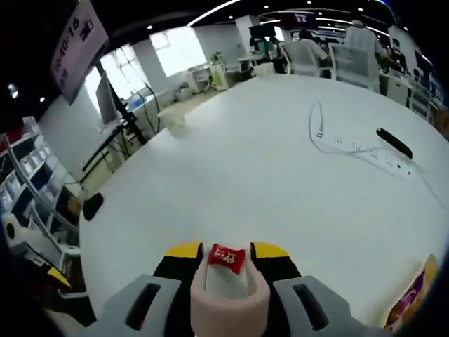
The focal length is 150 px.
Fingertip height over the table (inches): 1.9
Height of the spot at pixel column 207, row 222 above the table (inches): 0.0
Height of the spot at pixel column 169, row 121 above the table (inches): 2.0
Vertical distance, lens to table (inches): 6.9
